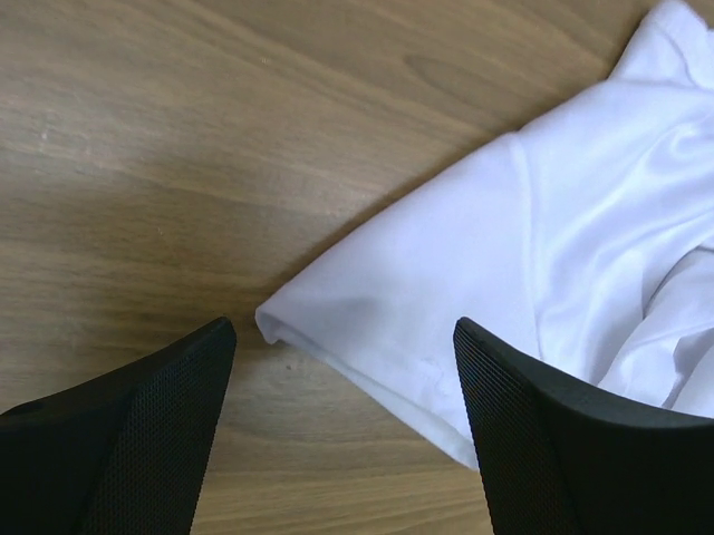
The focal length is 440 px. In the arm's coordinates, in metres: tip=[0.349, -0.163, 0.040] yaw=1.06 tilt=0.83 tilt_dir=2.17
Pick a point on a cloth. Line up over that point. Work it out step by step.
Cloth: pixel (566, 236)
Spot straight below the gripper: (317, 312)
Error right in the image ≈ 0.136 m
Error up in the image ≈ 0.025 m
Image right, in the arm's axes = (cos(yaw), sin(yaw)) = (cos(1.06), sin(1.06)) = (0.489, 0.872)
Image up, in the arm's axes = (-sin(yaw), cos(yaw)) = (-0.872, 0.489)
Move = error right * image right + error up * image up = 0.136 * (0.489, 0.872) + 0.025 * (-0.872, 0.489) = (0.045, 0.131) m
New position = tip + move = (0.349, -0.163) + (0.045, 0.131) = (0.394, -0.032) m
Length of the move = sqrt(0.045^2 + 0.131^2) = 0.139 m
Lined up to begin with (within 0.02 m)? 0.139 >= 0.02, so no
